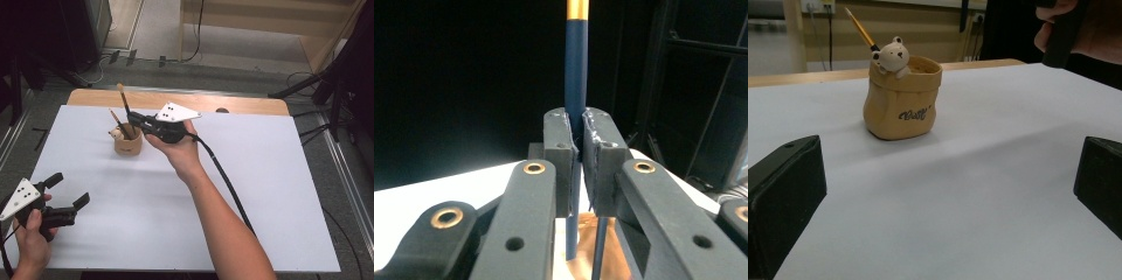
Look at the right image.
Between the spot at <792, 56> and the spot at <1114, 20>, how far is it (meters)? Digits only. 1.90
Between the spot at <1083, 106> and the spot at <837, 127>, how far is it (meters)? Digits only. 0.42
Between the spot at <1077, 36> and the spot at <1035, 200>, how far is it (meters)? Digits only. 0.17
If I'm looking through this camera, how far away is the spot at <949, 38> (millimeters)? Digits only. 1860
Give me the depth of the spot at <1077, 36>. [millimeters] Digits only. 258
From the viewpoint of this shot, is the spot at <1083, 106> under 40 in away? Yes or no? yes
